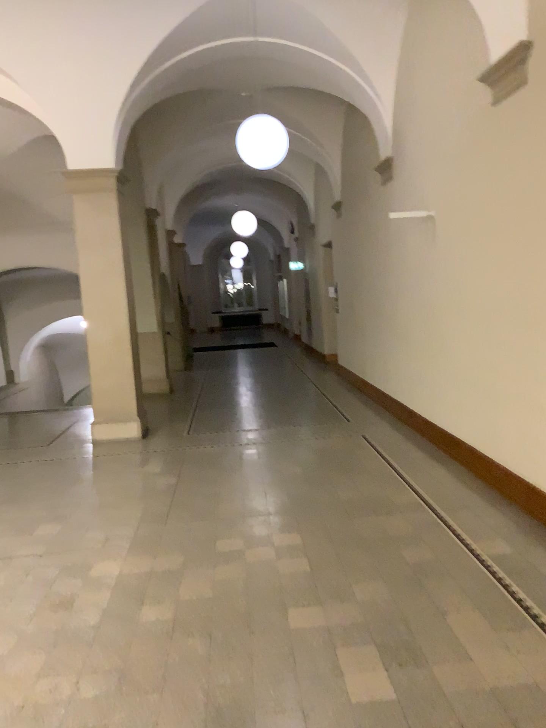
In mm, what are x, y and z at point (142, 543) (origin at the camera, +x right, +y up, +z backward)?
(-903, -1304, -4199)

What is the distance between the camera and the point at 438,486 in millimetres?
4910

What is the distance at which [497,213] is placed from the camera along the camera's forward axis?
4.52 m

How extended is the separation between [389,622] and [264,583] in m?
0.81

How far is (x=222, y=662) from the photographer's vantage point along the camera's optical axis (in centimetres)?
282

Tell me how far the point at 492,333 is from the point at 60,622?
360 cm

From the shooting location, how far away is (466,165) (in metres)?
4.84

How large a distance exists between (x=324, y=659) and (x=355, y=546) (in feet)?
4.00

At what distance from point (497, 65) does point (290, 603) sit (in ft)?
12.2

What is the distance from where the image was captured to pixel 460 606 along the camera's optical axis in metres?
3.18

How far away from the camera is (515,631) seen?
2936mm

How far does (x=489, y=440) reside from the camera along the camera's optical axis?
4.91 metres

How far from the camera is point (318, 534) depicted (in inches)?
165

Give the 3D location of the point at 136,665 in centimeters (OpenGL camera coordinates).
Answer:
(-64, -145, -283)

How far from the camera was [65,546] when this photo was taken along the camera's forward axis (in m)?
4.22

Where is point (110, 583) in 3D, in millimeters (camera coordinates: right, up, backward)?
(-973, -1373, -3646)
